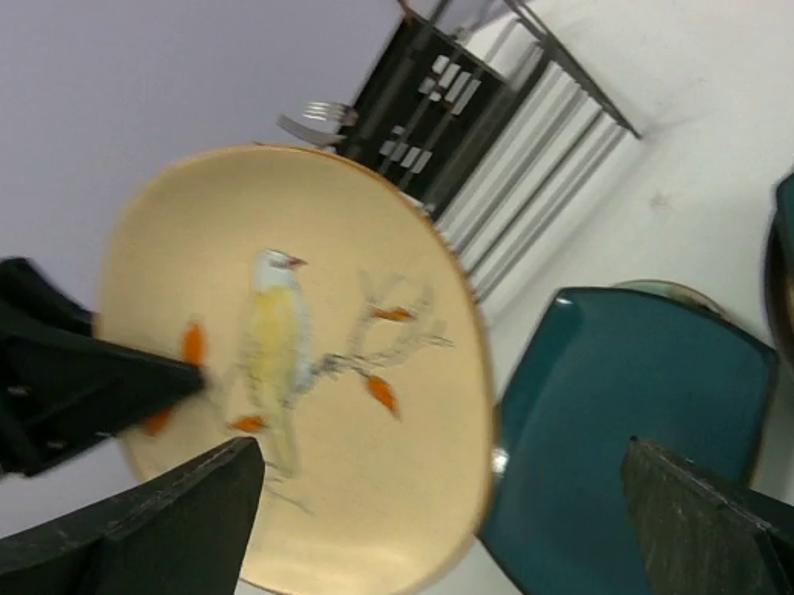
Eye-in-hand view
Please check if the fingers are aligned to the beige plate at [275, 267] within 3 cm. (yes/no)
No
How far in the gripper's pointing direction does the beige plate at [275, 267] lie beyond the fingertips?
The beige plate at [275, 267]: 0.111 m.
